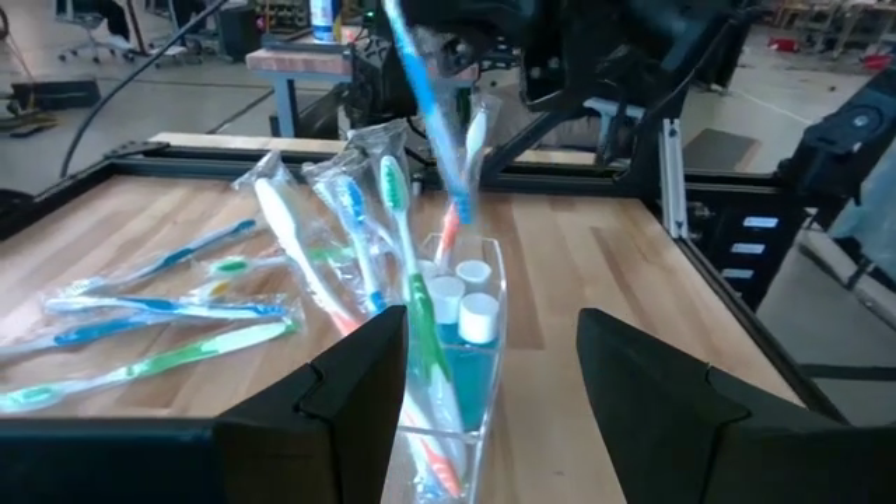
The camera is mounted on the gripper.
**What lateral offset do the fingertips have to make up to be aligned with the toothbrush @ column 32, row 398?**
291 mm left

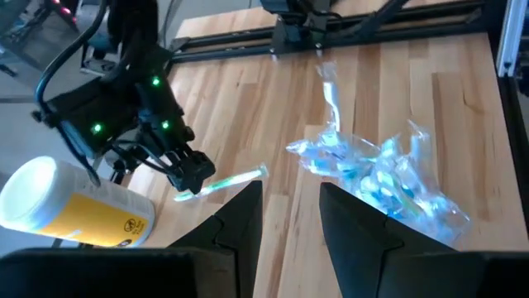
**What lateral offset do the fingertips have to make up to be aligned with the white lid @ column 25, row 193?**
347 mm left

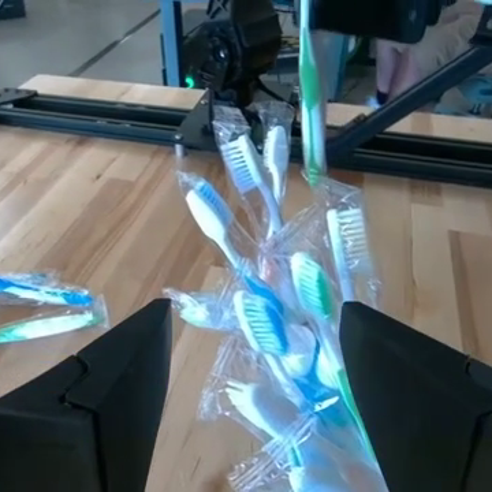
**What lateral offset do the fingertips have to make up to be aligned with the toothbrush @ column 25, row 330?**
169 mm left

